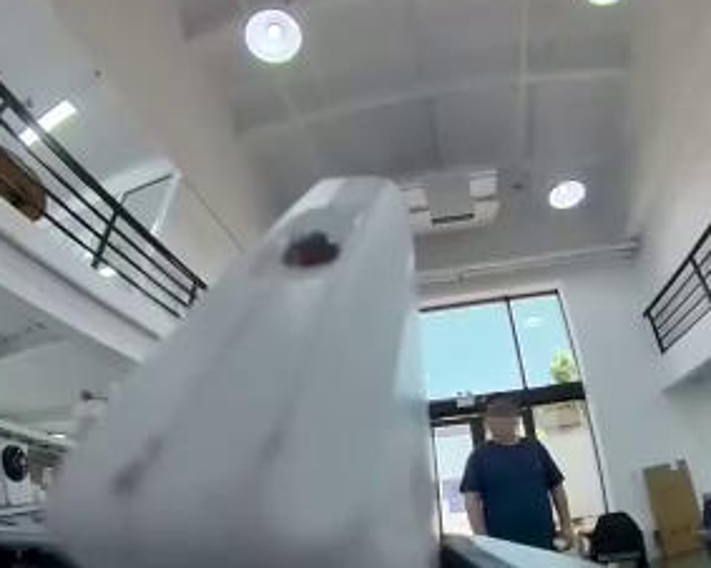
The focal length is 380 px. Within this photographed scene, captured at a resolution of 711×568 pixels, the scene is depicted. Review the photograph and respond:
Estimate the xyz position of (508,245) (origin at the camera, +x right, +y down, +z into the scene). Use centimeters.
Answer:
(266.4, -73.7, 639.2)

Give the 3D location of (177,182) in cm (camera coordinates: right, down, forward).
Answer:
(-227.4, -133.4, 474.3)

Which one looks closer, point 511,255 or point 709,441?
point 709,441

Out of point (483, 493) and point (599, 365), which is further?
point (599, 365)

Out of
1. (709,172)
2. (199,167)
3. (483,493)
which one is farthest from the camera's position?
(199,167)

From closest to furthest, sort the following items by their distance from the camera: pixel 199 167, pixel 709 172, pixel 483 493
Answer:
pixel 483 493 → pixel 709 172 → pixel 199 167

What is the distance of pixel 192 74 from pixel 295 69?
4.422 feet

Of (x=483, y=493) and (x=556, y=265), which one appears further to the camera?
(x=556, y=265)

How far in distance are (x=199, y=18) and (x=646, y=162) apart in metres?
6.417

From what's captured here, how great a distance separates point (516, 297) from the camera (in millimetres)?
6415

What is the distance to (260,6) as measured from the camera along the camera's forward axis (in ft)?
13.816

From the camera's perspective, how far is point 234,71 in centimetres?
484.0

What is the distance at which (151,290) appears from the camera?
13.530 ft

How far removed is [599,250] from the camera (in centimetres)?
578.5

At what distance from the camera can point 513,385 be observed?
5554mm

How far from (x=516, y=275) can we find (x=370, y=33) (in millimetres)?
4475

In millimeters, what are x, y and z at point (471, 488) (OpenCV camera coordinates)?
(658, 1175, 1920)

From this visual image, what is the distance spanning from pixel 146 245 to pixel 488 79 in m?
4.790

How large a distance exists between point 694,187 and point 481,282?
370.8cm

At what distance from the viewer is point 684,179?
3992mm

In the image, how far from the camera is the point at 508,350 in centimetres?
591.9

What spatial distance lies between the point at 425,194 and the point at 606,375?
3.880 meters

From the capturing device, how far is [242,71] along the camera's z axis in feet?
15.895
